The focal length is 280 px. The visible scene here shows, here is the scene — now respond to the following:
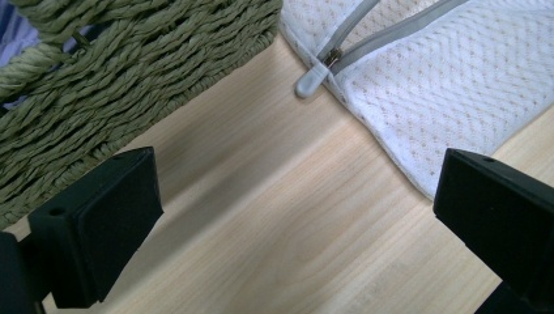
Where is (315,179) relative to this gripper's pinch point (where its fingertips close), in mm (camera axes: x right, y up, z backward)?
(10, -10, -33)

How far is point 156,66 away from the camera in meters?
0.11

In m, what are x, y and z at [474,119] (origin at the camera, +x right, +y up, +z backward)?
(0.109, 0.021, -0.155)

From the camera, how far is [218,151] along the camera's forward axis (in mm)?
144

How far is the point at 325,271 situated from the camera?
134 mm

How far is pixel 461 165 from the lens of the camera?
3.17 inches

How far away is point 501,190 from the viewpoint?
0.226 feet

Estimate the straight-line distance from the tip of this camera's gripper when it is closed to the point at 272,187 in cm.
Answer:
3.5

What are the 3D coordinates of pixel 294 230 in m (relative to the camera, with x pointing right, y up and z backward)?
(0.008, -0.036, -0.138)

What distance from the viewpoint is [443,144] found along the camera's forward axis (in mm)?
150

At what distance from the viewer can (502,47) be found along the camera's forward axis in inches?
6.42

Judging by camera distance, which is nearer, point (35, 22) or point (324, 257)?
point (35, 22)

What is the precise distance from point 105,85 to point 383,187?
0.427ft

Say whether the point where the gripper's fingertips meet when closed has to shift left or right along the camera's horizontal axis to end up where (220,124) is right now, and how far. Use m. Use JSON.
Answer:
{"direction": "left", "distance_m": 0.039}

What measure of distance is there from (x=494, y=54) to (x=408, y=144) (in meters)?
0.08

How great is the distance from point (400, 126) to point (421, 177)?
2.9cm

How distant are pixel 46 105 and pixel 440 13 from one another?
0.20m

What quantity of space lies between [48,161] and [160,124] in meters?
0.05

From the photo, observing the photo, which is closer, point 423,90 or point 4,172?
point 4,172

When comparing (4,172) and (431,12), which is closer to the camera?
(4,172)

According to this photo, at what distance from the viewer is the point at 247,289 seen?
13.0cm

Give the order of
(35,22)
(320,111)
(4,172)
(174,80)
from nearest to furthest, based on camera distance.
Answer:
(35,22) → (4,172) → (174,80) → (320,111)

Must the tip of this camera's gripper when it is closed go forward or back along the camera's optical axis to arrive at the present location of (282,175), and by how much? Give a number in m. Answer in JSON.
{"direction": "forward", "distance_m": 0.032}

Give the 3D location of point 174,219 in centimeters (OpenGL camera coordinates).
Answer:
(-4.9, -2.9, -13.5)

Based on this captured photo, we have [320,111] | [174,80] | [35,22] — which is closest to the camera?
[35,22]

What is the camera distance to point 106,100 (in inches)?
4.07

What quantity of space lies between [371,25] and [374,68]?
0.088 ft
